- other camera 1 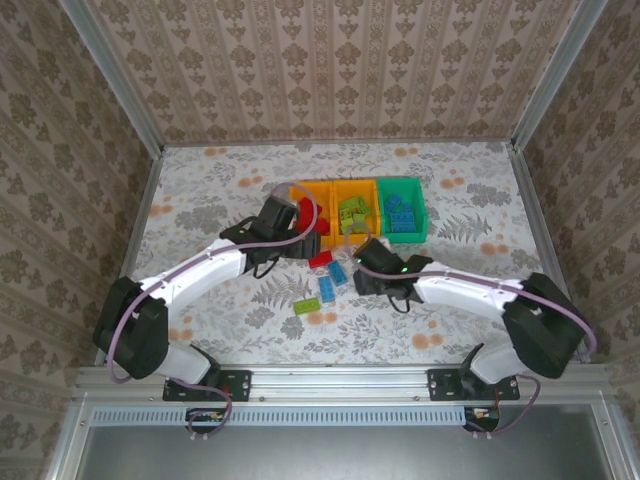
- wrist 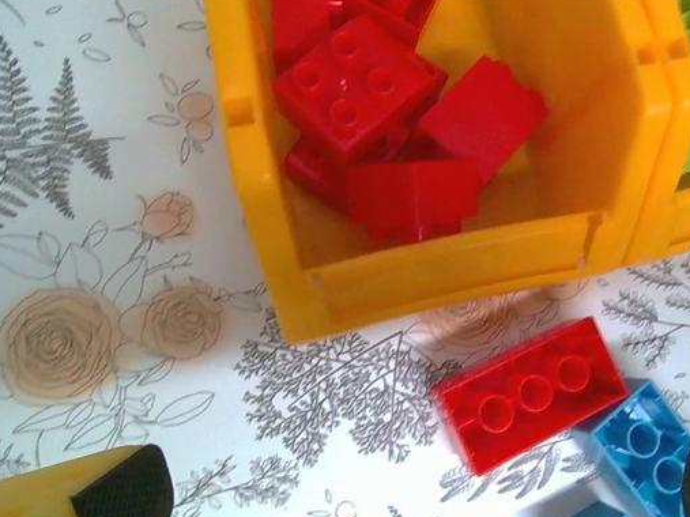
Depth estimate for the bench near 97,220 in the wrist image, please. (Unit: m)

The bench near 97,220 in the wrist image is at a depth of 0.191 m.

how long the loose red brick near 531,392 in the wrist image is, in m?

The estimated length of the loose red brick near 531,392 in the wrist image is 0.063 m.

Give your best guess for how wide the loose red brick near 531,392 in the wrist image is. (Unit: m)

The loose red brick near 531,392 in the wrist image is roughly 0.033 m across.

